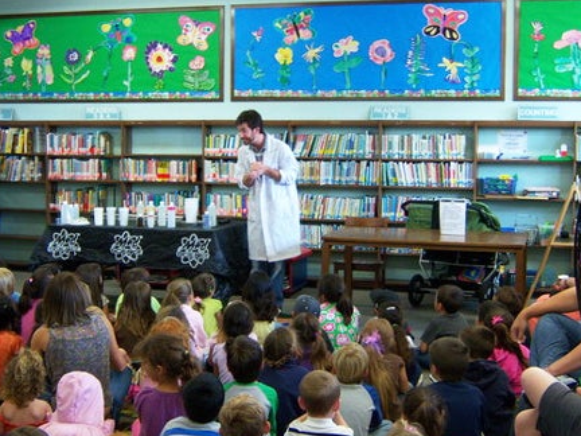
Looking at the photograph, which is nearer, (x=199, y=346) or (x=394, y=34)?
(x=199, y=346)

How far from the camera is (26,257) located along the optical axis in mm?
9821

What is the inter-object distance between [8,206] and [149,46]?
8.74 feet

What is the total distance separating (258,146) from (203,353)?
298 centimetres

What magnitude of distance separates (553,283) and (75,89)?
5.64 meters

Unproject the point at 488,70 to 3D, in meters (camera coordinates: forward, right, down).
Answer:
(8.34, 1.99, -1.48)

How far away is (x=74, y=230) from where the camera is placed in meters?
7.11

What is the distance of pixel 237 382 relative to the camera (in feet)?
10.3

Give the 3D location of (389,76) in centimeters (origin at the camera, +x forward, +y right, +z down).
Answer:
(856, 102, -147)

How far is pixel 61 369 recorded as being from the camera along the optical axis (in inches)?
139

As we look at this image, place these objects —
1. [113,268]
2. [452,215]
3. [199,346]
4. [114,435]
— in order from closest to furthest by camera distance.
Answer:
1. [114,435]
2. [199,346]
3. [452,215]
4. [113,268]

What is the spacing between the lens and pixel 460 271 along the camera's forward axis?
7.57 m

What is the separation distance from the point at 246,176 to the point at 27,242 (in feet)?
14.1

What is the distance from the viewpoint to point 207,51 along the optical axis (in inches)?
355

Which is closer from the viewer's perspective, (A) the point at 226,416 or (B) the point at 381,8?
(A) the point at 226,416

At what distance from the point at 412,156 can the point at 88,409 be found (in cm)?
606

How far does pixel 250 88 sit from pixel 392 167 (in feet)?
5.82

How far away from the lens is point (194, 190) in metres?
9.16

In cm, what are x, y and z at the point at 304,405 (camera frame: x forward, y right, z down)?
(277, 5, 63)

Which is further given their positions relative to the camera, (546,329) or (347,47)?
(347,47)

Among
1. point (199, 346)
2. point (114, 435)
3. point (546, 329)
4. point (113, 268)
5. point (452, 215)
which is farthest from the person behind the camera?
point (113, 268)

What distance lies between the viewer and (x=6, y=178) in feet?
31.3

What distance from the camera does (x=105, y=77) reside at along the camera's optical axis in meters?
9.33
